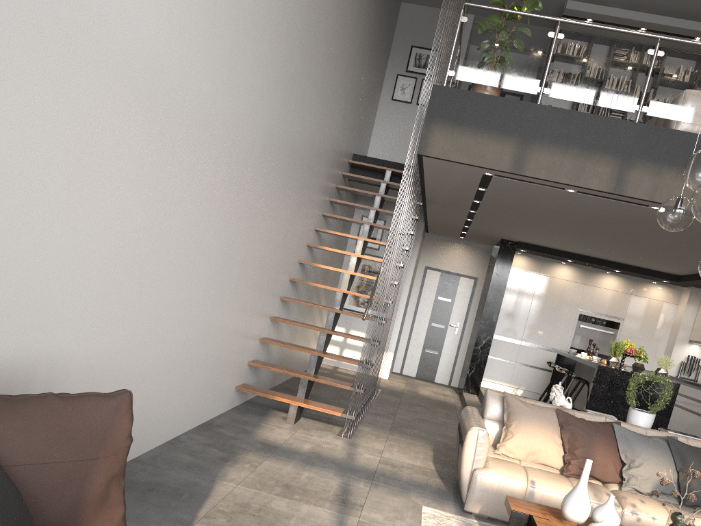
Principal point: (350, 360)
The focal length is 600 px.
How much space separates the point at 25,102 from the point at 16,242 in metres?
0.52

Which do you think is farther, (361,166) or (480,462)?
(361,166)

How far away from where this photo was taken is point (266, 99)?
4675mm

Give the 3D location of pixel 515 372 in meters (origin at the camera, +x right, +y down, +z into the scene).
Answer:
(2.75, 0.19, 9.97)

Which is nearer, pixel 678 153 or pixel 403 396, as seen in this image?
pixel 678 153

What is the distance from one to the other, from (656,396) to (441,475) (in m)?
3.15

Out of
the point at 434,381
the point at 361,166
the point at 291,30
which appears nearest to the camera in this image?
the point at 291,30

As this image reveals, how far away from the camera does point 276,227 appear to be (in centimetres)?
578

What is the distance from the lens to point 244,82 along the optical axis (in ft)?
13.7

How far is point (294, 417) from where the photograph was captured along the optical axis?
564cm

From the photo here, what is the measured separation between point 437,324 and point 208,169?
7.64 metres

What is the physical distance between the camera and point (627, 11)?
321 inches

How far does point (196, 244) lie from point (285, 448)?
1779 millimetres

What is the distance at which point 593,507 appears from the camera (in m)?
4.08

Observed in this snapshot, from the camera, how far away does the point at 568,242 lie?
326 inches

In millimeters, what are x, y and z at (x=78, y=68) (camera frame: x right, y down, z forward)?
(-1117, -1200, 2459)

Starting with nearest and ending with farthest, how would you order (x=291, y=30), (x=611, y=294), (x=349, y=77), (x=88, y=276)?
(x=88, y=276) → (x=291, y=30) → (x=349, y=77) → (x=611, y=294)

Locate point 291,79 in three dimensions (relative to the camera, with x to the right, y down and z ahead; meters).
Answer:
(-0.50, -2.42, 5.16)

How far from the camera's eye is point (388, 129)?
32.0 ft

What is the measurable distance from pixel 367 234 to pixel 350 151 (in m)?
1.60

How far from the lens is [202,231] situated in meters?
4.08

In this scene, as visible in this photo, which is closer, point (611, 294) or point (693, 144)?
point (693, 144)

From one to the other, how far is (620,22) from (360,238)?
4.92 metres
